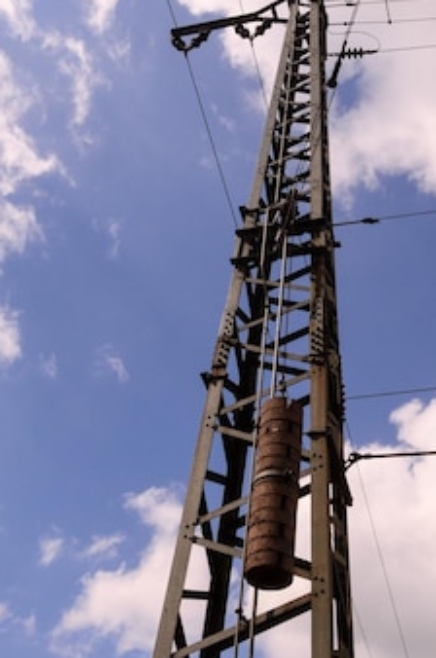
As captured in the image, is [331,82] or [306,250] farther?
[331,82]

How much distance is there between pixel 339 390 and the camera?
8.12 m

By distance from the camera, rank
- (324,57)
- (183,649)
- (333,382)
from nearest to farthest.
(183,649)
(333,382)
(324,57)

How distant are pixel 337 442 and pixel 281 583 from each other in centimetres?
187

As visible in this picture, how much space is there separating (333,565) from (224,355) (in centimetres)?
256

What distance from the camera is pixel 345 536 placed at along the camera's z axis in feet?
23.1

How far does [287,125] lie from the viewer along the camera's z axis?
1068 centimetres

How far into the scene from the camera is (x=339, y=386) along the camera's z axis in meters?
8.15

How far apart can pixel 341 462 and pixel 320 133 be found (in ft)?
15.7

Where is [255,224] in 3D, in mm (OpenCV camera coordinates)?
(466, -1274, 9336)

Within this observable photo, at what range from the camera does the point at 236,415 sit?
8.30 metres

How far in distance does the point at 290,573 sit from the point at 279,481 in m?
0.72

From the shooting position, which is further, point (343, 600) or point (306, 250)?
point (306, 250)

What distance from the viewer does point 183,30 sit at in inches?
517

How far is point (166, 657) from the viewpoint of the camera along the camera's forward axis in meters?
6.21

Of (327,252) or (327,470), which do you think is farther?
(327,252)

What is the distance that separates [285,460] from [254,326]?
8.13ft

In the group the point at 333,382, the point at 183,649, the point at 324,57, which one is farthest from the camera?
the point at 324,57

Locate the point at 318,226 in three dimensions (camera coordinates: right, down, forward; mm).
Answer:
(1176, -1199, 8903)

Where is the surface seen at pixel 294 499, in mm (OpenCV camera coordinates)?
(622, 1379, 6133)

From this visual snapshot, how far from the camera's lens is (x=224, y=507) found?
7034 millimetres

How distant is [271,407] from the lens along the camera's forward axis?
263 inches

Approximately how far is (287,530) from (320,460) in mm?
949
